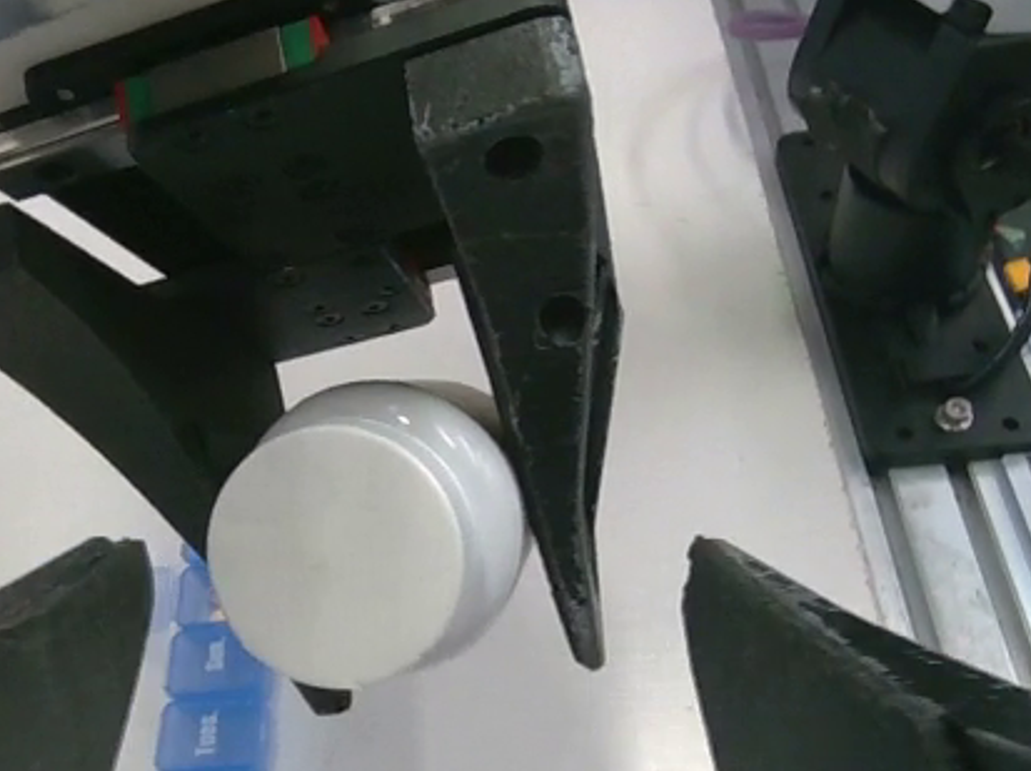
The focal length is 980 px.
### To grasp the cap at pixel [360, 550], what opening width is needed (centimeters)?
5.0

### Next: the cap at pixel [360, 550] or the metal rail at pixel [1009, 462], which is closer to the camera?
cap

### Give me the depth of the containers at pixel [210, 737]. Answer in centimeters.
35.0

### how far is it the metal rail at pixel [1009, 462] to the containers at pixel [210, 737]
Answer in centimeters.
32.3

